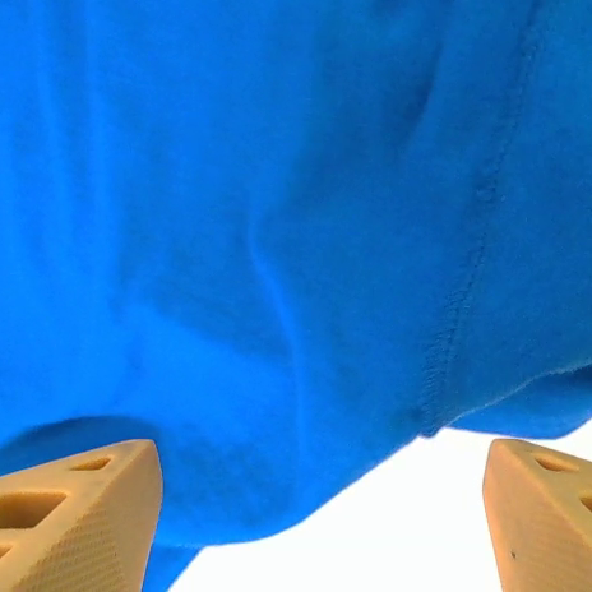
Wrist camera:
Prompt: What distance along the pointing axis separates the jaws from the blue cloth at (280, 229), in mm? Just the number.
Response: 74

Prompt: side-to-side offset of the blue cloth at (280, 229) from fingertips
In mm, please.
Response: 13 left

